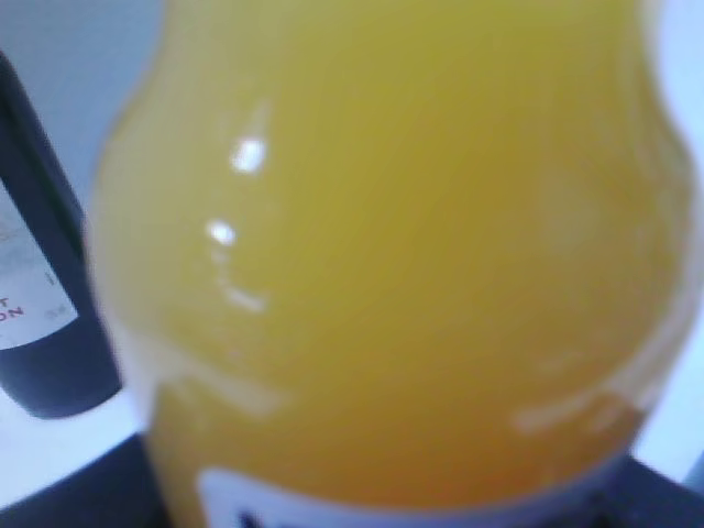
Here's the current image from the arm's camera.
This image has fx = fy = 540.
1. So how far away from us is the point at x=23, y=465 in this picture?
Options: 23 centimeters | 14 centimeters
23 centimeters
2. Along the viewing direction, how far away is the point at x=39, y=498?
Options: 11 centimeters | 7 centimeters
7 centimeters
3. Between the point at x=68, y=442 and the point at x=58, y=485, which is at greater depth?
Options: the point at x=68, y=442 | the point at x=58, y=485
the point at x=68, y=442
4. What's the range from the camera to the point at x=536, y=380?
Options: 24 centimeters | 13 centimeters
24 centimeters
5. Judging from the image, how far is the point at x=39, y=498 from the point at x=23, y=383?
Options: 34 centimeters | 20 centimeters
20 centimeters
